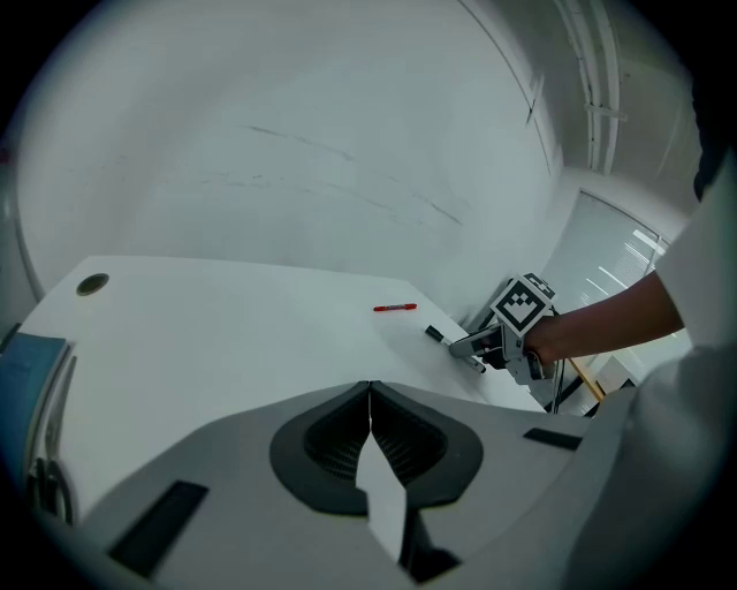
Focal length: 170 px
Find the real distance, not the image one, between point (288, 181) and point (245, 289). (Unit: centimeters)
Somewhere around 37.7 centimeters.
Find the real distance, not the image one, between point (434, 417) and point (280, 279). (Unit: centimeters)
Somewhere around 34.5 centimeters.
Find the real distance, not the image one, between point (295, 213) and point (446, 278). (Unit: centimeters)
Somewhere around 93.3 centimeters.
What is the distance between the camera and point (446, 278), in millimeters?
Looks like 1055 millimeters.
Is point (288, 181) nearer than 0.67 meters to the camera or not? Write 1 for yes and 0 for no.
1
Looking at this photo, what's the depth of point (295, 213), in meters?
Approximately 0.498 meters.
